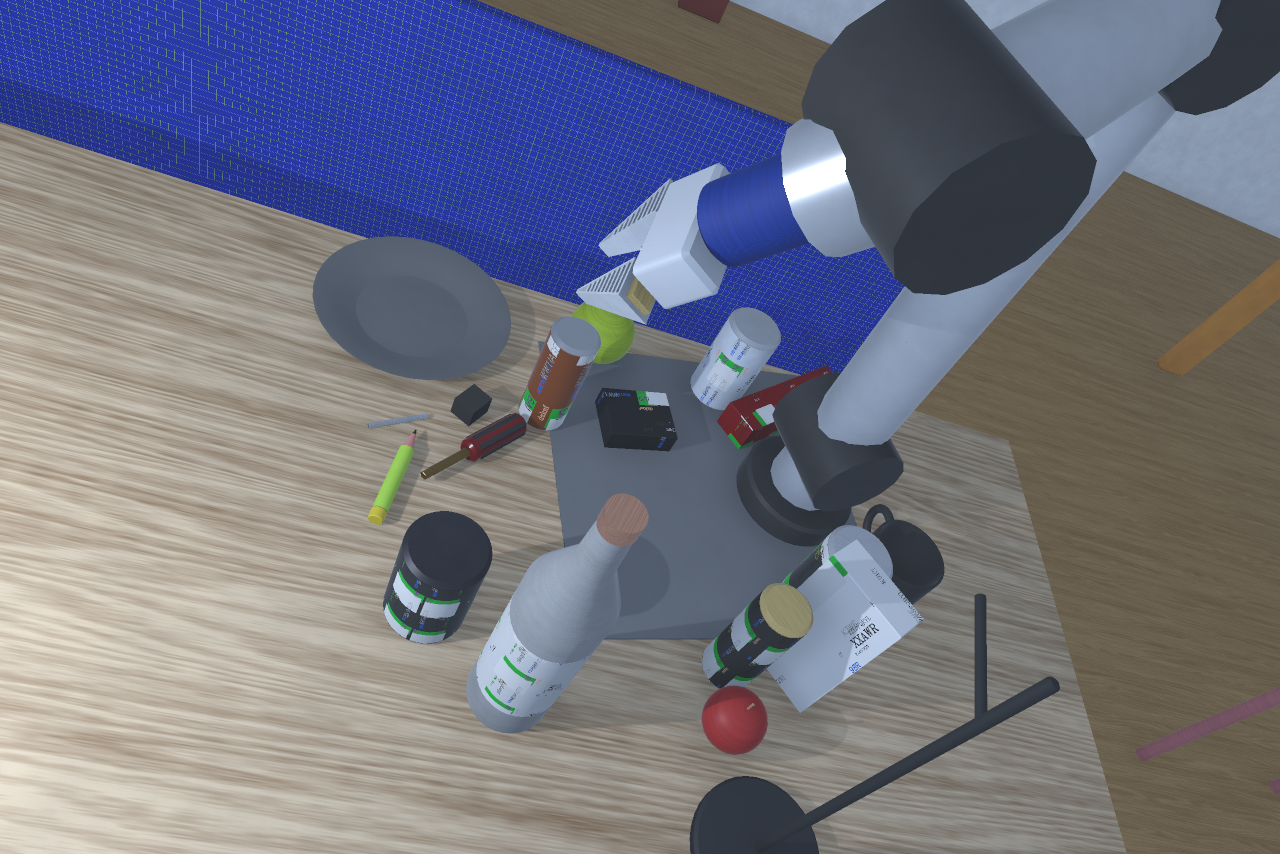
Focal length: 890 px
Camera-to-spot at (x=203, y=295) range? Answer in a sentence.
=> The camera is separated from the spot at (x=203, y=295) by 928 millimetres.
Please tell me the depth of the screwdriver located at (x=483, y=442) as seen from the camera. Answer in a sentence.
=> From where the picture was taken, the screwdriver located at (x=483, y=442) is about 913 millimetres away.
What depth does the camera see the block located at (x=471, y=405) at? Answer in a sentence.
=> The camera sees the block located at (x=471, y=405) at a depth of 939 millimetres.
